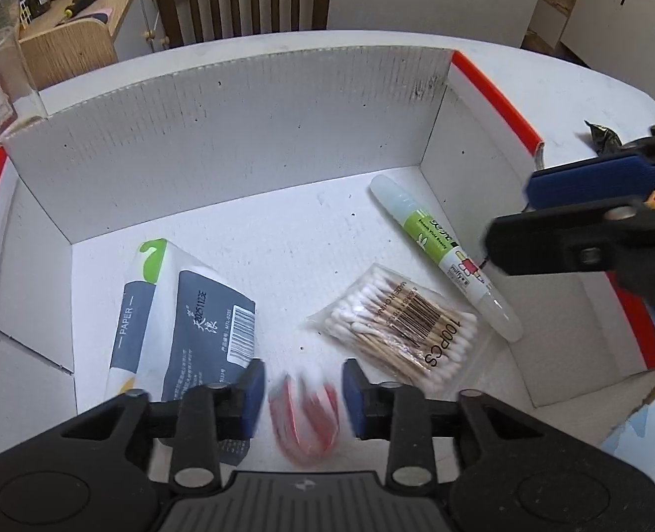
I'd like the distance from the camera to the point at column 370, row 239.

Somewhere near 9.7 inches.

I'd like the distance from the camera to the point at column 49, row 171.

Somewhere near 6.7 inches.

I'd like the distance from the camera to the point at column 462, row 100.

Somewhere near 8.0 inches.

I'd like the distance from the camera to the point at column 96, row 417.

Somewhere near 2.8 inches.

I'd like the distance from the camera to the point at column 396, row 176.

Somewhere near 10.8 inches.

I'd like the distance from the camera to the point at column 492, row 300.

Somewhere near 8.1 inches.

